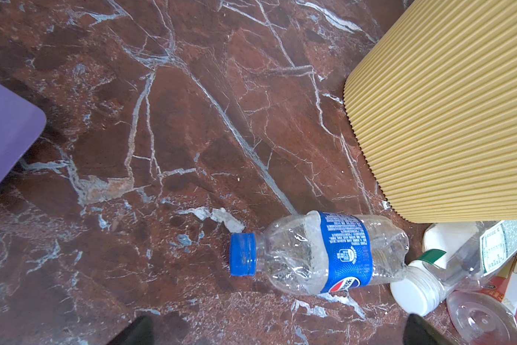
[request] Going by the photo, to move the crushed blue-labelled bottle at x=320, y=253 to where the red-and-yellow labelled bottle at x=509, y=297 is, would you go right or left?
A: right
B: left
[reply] A
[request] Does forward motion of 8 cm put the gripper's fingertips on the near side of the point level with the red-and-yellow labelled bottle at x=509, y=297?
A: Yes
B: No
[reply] A
